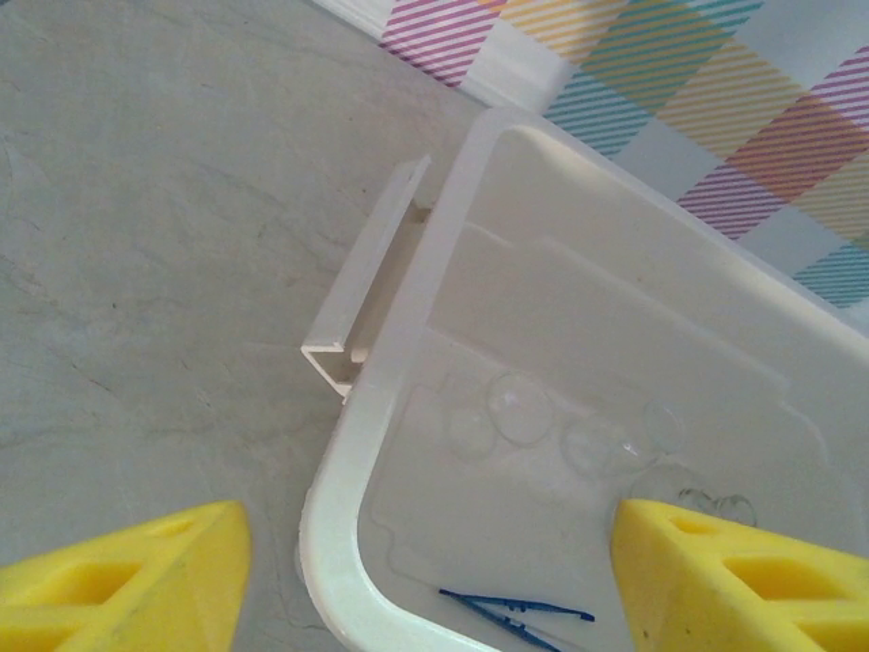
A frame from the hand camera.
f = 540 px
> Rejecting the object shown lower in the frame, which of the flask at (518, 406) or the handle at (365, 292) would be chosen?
The handle
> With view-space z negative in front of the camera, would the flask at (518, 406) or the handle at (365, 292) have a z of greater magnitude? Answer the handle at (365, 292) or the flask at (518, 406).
The flask
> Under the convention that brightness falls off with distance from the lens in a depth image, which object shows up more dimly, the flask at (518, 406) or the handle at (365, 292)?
The flask
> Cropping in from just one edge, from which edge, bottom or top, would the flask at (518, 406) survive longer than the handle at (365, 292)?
Top
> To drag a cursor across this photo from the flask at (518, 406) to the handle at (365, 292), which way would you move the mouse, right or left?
Left
